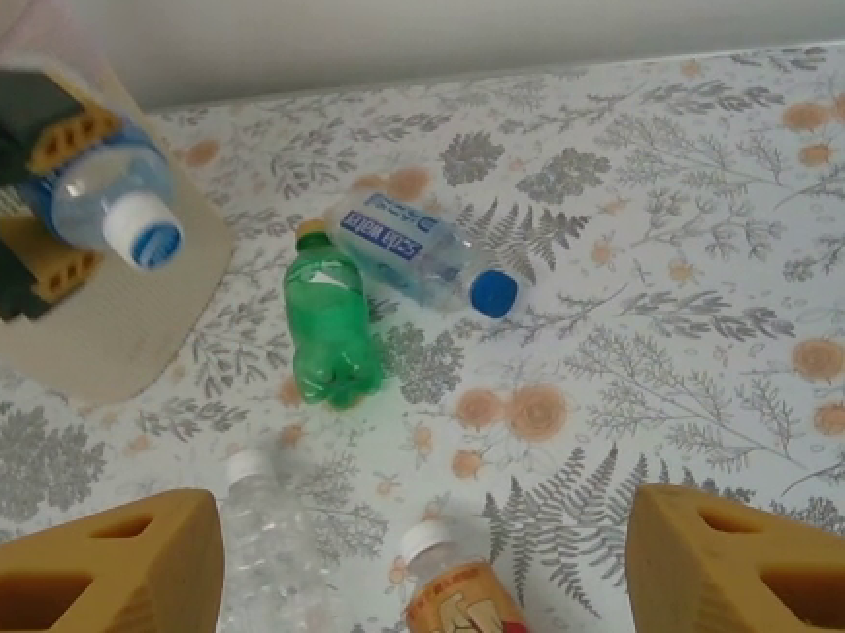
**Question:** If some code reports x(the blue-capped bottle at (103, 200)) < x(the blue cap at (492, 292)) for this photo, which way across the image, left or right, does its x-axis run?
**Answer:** right

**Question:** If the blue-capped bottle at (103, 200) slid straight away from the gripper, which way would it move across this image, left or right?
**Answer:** left

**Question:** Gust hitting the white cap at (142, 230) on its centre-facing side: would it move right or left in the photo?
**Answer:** left

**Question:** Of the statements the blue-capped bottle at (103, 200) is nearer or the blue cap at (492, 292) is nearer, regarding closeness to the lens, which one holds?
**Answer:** the blue-capped bottle is nearer

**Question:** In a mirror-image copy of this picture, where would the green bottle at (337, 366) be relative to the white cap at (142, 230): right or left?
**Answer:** left

